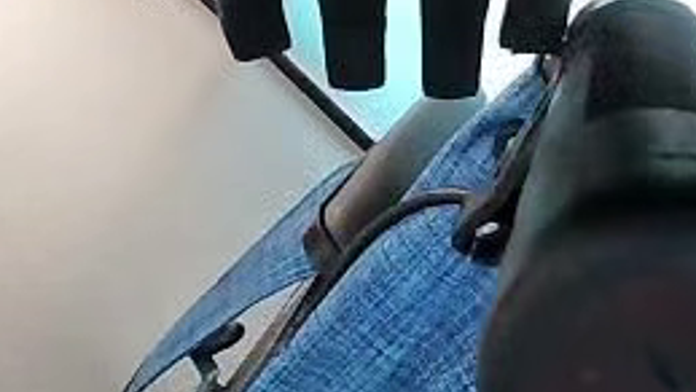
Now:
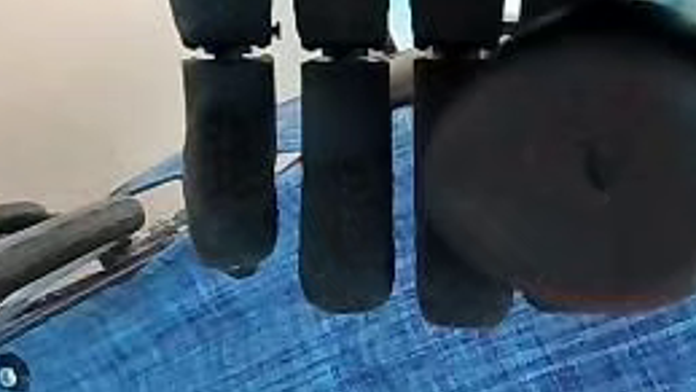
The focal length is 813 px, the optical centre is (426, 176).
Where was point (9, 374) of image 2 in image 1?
out of view
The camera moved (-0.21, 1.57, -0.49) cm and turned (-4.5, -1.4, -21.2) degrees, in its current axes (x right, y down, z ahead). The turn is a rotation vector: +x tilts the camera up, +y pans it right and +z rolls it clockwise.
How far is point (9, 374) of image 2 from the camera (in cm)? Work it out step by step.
In image 1: out of view, so can't triangulate
Depth ≈ 33.0 cm
